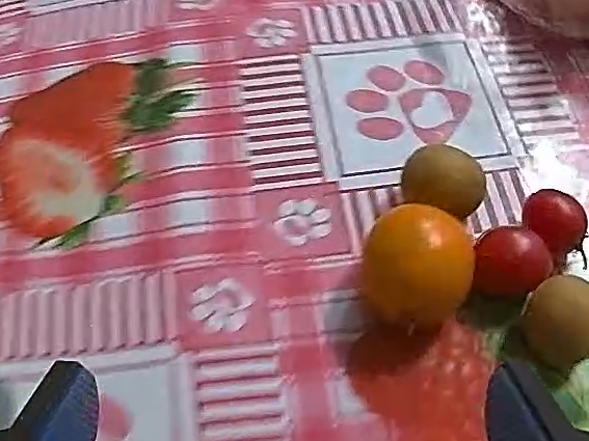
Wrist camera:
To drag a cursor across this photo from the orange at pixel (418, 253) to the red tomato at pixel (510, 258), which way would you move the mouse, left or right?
Right.
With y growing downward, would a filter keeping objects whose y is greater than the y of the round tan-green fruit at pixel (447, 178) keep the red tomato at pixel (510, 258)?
Yes.
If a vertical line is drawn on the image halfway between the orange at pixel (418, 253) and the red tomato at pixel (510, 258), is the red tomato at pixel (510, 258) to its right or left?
Right.
